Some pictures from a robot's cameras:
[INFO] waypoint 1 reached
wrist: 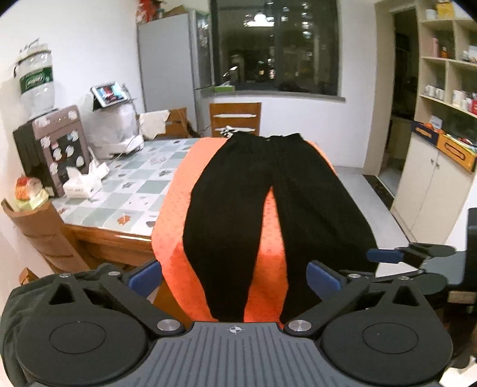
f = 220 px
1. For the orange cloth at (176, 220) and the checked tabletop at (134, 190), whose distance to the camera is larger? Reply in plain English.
The checked tabletop.
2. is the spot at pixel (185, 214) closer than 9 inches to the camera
no
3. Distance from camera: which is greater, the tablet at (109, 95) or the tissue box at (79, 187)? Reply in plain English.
That's the tablet.
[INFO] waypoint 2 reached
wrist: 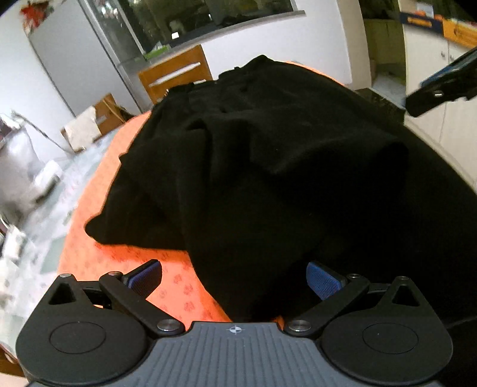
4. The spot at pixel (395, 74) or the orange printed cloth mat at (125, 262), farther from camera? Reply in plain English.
The spot at pixel (395, 74), by depth.
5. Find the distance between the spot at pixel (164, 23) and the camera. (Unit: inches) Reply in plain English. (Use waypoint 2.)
54.0 inches.
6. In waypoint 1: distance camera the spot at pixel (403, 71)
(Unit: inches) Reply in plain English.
86.0 inches, roughly.
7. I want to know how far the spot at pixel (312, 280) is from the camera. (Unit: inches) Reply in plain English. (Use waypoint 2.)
Depth: 4.7 inches.
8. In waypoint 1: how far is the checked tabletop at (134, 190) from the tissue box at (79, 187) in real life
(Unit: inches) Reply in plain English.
That's roughly 8.9 inches.
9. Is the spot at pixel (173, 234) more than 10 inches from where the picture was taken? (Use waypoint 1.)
yes
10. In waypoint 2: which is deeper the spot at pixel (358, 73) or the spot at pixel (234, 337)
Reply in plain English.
That would be the spot at pixel (358, 73).
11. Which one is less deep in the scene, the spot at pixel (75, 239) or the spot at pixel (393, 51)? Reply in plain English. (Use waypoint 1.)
The spot at pixel (75, 239) is in front.
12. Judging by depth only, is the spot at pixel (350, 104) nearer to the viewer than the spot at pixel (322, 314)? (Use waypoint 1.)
no
